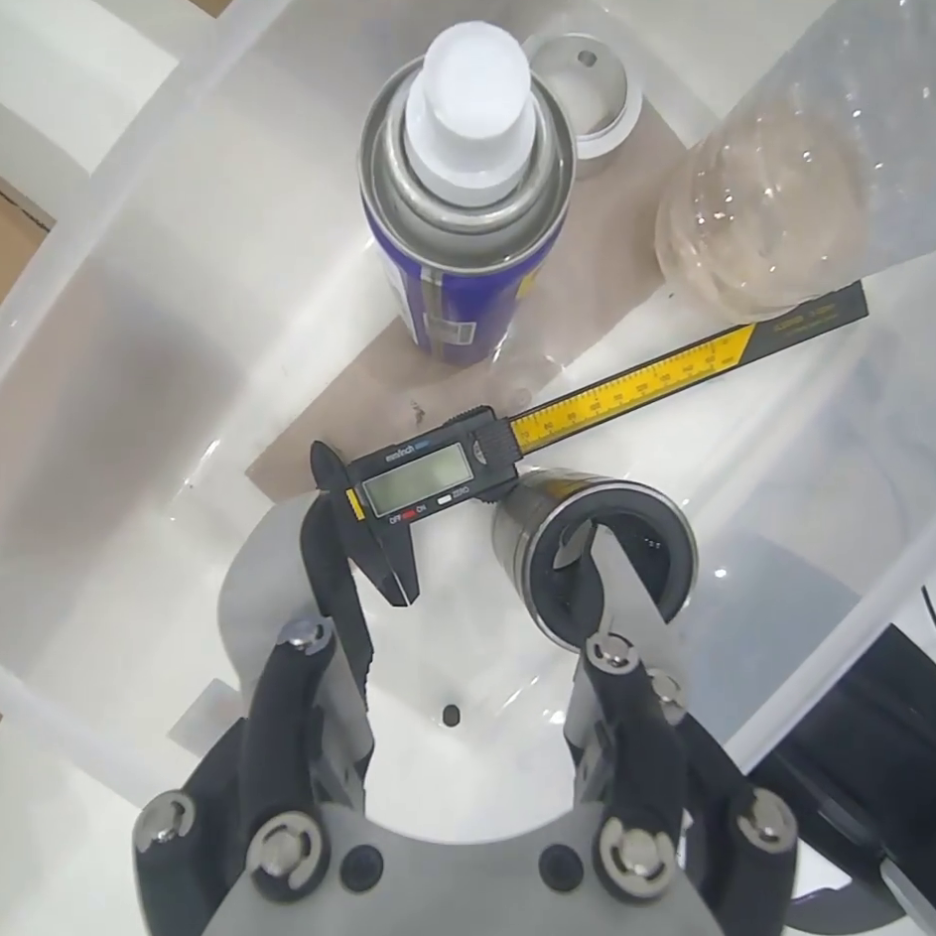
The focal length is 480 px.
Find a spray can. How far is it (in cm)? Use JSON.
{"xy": [471, 234], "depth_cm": 9.0}
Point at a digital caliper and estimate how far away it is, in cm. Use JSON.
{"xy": [433, 473], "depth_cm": 18.0}
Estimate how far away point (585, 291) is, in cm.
18.8
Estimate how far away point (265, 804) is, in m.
0.07
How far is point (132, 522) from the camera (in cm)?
19.4
